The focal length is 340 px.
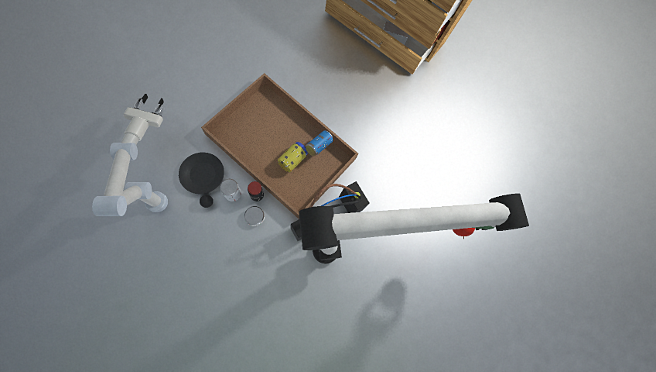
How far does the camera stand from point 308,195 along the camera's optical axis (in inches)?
60.75

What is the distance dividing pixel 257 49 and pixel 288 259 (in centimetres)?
107.8

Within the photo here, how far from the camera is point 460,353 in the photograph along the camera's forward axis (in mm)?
1429

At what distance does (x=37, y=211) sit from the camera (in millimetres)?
1396

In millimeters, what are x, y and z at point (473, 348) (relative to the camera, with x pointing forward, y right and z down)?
(1440, 626, 696)

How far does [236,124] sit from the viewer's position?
1601mm

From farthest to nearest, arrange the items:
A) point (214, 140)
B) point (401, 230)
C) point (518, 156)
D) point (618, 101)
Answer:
point (618, 101), point (518, 156), point (214, 140), point (401, 230)

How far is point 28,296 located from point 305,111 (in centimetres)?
134.7

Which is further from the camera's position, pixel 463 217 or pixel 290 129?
pixel 290 129

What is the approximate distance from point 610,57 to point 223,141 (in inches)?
89.54

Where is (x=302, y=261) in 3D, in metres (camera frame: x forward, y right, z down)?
(1.461, -0.113, 0.329)

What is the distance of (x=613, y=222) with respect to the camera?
5.535 feet

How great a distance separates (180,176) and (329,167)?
26.29 inches

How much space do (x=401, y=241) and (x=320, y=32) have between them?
3.862 ft

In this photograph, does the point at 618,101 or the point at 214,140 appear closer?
the point at 214,140

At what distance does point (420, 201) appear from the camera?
160.0cm

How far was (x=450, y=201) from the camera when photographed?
161.7 centimetres

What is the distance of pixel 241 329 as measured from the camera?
53.49 inches

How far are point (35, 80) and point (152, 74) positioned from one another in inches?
19.95

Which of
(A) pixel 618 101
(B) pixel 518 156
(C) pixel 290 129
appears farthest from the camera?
(A) pixel 618 101

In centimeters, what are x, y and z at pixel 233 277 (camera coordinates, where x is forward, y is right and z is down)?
(141.1, -39.9, 38.2)

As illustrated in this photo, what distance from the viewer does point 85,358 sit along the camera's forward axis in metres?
1.271

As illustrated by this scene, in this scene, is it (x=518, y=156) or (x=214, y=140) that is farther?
(x=518, y=156)
